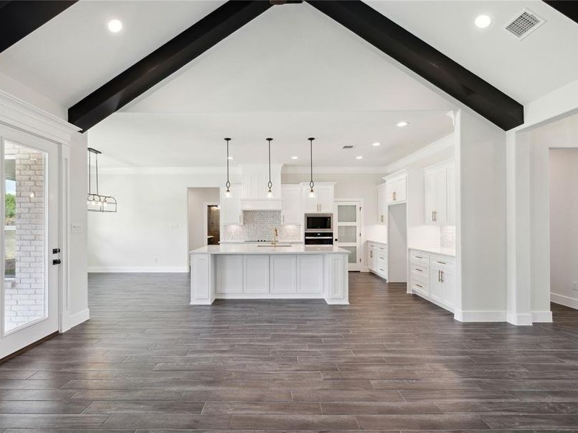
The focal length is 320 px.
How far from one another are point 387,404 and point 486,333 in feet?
7.29

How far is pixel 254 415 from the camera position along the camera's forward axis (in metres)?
2.19

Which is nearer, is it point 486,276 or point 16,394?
point 16,394

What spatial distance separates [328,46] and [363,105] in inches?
35.3

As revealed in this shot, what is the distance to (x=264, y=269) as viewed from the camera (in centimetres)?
560

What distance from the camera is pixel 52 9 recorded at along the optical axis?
2499mm

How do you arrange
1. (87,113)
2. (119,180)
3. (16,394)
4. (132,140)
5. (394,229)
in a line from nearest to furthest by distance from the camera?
(16,394) < (87,113) < (132,140) < (394,229) < (119,180)

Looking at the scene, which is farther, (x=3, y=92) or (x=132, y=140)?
(x=132, y=140)

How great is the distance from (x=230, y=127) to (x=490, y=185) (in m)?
3.84

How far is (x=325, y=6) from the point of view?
356 cm

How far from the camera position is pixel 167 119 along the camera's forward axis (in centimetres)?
472

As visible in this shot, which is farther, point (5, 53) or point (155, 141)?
point (155, 141)

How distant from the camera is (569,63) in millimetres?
3135

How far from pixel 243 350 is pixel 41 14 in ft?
11.3

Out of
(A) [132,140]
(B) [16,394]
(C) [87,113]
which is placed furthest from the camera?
(A) [132,140]

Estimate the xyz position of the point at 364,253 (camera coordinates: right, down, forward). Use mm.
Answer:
(2004, 995, 8685)

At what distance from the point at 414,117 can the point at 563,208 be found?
9.36ft

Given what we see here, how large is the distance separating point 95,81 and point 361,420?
14.2 feet

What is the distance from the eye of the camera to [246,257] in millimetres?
5580

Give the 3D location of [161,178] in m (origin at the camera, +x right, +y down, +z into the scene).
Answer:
(-3.50, -1.04, 8.68)

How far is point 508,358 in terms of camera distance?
3.18 m

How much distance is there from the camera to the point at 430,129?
5.49 meters

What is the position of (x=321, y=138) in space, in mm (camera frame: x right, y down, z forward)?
(578, -1418, 5902)
